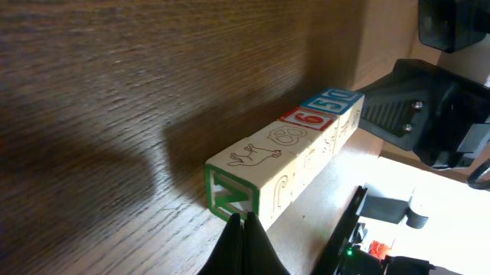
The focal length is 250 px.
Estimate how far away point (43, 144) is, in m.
0.06
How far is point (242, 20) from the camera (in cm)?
10.5
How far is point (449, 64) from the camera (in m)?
0.21
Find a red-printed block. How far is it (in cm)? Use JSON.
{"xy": [314, 119], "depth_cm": 15.6}
